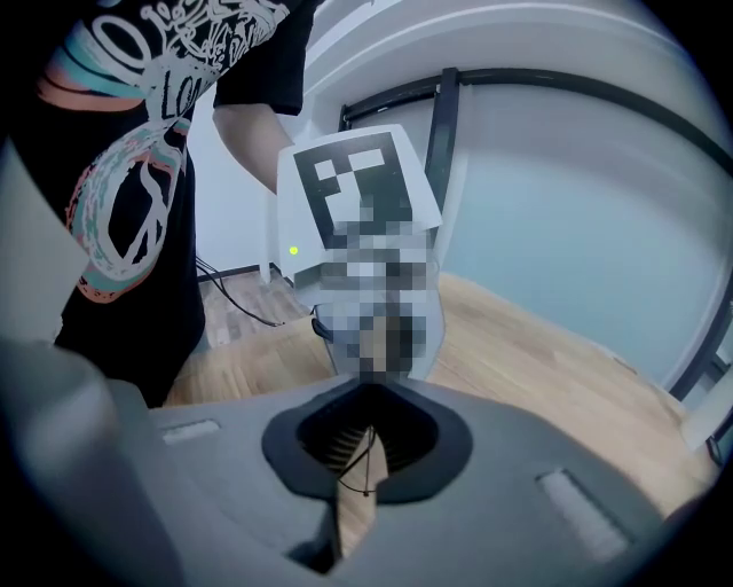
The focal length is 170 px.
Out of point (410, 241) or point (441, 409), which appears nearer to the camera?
point (441, 409)

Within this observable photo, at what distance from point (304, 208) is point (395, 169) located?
7.0 cm

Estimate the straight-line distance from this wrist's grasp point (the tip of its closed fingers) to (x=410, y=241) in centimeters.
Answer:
9.2

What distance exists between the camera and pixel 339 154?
0.10 metres

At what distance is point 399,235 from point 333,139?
0.286 ft

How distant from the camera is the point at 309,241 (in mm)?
109

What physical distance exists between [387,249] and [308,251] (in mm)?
53

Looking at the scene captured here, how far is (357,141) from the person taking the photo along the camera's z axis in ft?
0.34

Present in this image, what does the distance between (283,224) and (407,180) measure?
0.299 ft

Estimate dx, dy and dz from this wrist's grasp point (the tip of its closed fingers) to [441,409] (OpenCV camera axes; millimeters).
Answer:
(32, -11, -56)

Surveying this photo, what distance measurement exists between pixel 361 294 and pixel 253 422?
99 millimetres

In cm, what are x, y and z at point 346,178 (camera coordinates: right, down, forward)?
(-1.5, -7.4, 10.6)

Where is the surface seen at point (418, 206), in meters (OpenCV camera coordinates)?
(0.036, -0.057, 0.114)

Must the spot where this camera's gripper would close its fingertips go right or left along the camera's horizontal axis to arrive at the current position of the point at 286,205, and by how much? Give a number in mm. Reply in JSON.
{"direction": "left", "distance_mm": 48}

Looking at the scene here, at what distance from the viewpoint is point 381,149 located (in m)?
0.11

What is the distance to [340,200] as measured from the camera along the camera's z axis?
0.352 ft

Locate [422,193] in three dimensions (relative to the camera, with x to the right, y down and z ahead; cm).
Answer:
(3.9, -6.9, 11.4)

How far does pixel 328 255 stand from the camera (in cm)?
11.2

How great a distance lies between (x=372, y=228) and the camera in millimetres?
112

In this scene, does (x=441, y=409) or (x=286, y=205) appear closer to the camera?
(x=441, y=409)

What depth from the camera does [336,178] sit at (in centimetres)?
10.5

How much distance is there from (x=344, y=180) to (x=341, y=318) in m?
0.10

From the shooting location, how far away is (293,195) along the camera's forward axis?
0.10 metres
